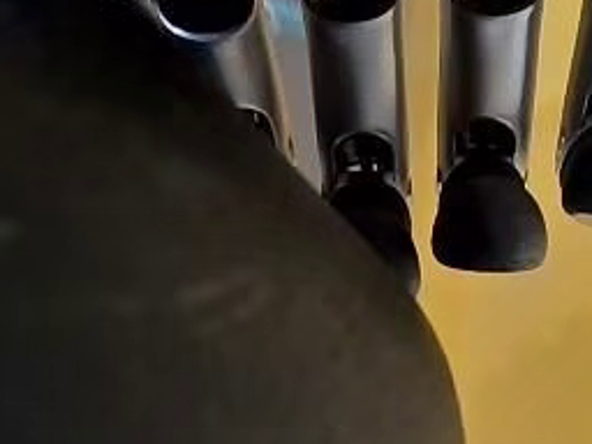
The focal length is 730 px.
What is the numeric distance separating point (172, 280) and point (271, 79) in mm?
75

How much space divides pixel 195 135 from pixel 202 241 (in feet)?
0.034

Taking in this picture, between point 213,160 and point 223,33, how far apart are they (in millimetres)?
48

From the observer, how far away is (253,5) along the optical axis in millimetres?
114

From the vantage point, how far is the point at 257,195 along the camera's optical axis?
0.069 meters

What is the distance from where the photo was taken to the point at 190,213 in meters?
0.063

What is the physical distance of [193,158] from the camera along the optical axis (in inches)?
2.58

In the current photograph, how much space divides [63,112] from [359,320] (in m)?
0.031

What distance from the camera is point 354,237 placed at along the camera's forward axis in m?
0.078

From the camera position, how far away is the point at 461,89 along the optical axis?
131mm

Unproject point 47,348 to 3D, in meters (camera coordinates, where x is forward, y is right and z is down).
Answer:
(0.053, -0.016, 0.009)

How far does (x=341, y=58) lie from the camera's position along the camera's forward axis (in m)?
0.128

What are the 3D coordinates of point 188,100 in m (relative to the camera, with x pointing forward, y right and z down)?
(0.069, -0.009, -0.011)

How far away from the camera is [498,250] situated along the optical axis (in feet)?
0.418

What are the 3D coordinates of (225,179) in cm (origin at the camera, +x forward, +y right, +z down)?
(6.7, -0.6, -0.4)

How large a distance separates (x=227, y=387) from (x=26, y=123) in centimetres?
2.4

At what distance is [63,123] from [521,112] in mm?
92

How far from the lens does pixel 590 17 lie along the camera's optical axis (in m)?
0.114
